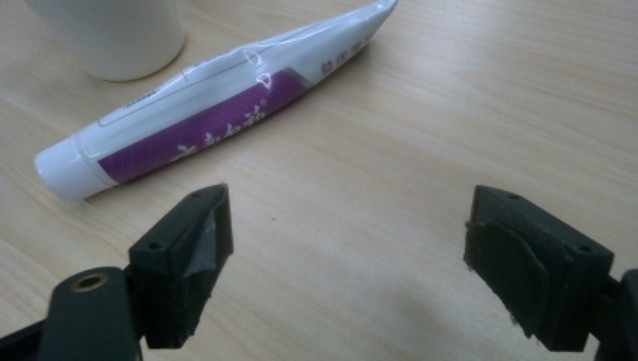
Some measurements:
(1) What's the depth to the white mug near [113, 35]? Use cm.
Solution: approximately 18 centimeters
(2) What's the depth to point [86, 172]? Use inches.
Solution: approximately 6 inches
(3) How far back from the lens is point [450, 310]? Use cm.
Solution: approximately 13 centimeters
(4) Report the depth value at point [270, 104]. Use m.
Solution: approximately 0.17 meters
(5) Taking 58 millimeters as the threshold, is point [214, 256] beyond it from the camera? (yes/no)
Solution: yes
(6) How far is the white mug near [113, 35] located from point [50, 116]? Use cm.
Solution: approximately 7 centimeters
